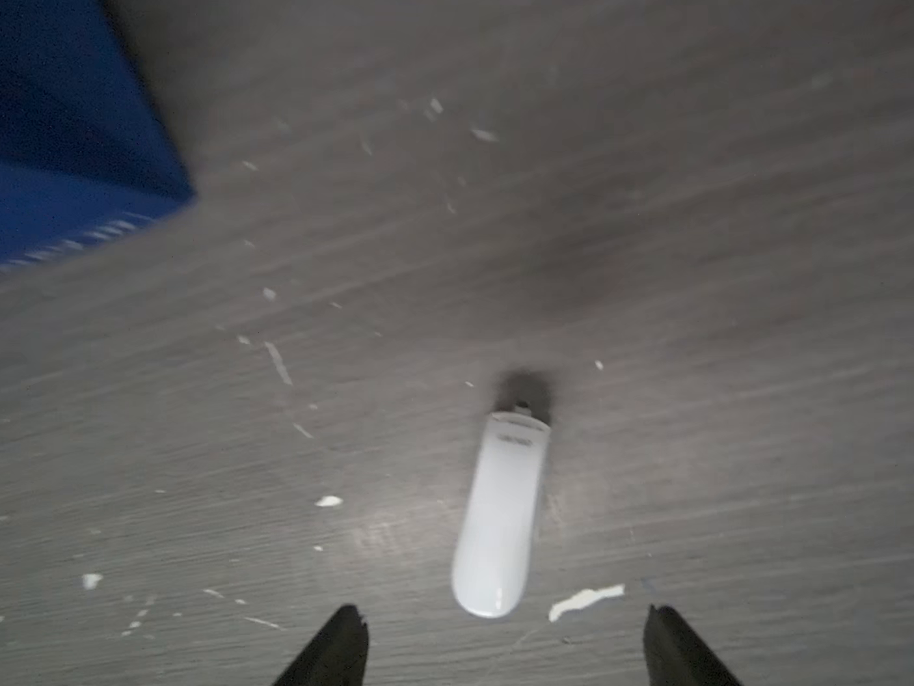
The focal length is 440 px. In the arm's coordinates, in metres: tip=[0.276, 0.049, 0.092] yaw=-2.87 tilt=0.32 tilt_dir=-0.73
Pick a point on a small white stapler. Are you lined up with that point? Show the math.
Small white stapler: at (501, 517)
Where the gripper would land: (555, 481)
Offset right in the picture ≈ -0.015 m
Offset up in the picture ≈ 0.000 m
Picture right, in the arm's axes = (cos(yaw), sin(yaw)) = (cos(-2.87), sin(-2.87)) = (-0.963, -0.268)
Picture up, in the arm's axes = (-sin(yaw), cos(yaw)) = (0.268, -0.963)
Move = offset right * picture right + offset up * picture up = -0.015 * (-0.963, -0.268) + 0.000 * (0.268, -0.963) = (0.014, 0.004) m
Target = tip + move = (0.276, 0.049) + (0.014, 0.004) = (0.290, 0.053) m
Distance to move = sqrt(0.014^2 + 0.004^2) = 0.015 m
Lined up (within 0.02 m)? 0.015 < 0.02, so yes
